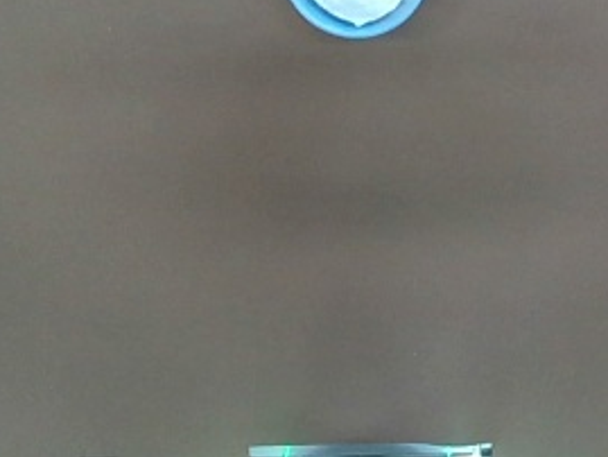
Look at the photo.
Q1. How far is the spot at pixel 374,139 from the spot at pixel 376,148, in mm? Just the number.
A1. 7

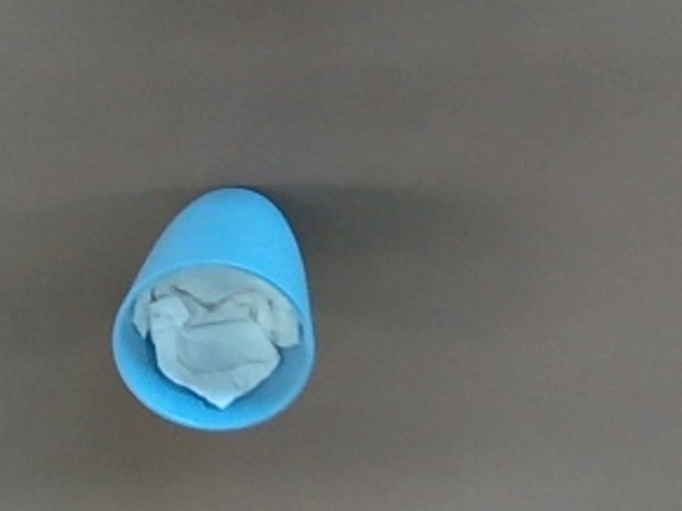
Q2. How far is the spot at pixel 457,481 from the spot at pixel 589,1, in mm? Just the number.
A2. 274

